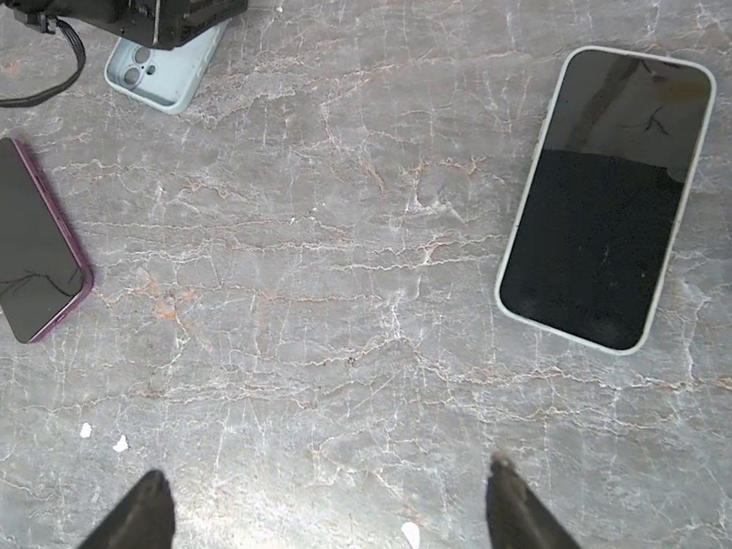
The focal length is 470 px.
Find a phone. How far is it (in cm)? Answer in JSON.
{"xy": [579, 281], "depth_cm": 24.5}
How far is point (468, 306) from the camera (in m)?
0.266
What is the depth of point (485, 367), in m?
0.258
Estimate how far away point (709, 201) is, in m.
0.244
